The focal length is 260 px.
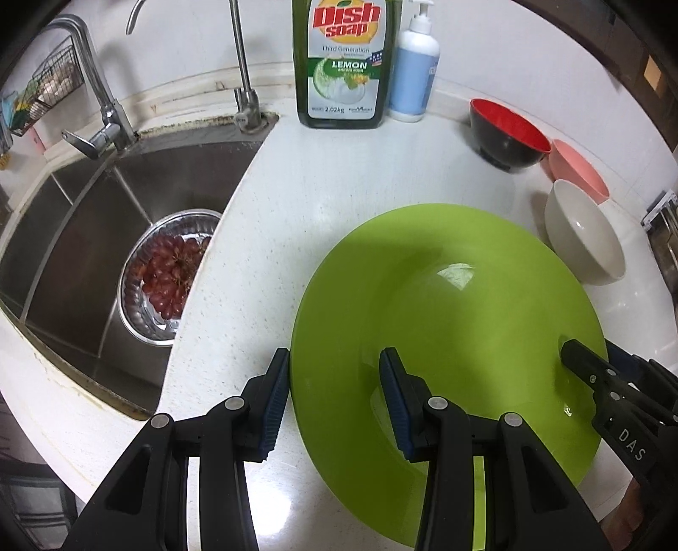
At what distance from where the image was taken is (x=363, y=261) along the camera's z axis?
146 mm

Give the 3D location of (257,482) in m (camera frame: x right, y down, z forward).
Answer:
(-0.047, 0.117, 0.119)

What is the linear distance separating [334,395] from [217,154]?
35.5cm

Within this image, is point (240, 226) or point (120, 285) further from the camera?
point (120, 285)

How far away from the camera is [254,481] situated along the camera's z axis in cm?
11.9

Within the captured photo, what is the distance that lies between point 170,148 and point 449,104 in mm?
432

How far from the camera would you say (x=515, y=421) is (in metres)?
0.062

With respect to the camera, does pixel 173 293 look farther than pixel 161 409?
Yes

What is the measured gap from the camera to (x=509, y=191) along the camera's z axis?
24.6 centimetres

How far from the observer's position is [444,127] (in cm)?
30.1

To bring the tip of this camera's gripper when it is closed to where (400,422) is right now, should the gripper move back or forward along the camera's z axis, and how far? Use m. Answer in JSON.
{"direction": "back", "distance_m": 0.051}

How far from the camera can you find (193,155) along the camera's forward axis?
310mm

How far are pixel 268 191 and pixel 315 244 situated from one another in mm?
77

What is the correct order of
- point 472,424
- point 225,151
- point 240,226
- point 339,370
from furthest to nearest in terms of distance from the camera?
point 225,151 > point 240,226 > point 339,370 > point 472,424

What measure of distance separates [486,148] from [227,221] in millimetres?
301

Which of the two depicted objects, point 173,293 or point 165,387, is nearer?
point 165,387

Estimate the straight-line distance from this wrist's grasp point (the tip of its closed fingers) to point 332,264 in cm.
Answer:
4.8

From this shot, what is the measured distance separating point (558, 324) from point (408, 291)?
120 mm

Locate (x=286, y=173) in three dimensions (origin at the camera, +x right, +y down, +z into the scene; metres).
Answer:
(-0.048, -0.112, 0.234)

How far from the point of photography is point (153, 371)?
1.027 feet

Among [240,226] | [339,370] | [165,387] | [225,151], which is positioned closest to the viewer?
[339,370]

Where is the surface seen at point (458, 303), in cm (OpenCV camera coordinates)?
(7.9, 1.0, 15.5)

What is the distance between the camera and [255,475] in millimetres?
121

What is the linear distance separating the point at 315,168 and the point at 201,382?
213 millimetres

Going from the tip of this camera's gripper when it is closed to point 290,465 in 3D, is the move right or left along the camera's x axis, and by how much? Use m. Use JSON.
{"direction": "left", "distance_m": 0.026}

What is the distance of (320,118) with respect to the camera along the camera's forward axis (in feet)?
0.846

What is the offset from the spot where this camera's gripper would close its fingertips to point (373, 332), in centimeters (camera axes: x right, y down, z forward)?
(2.0, -1.2, 0.4)
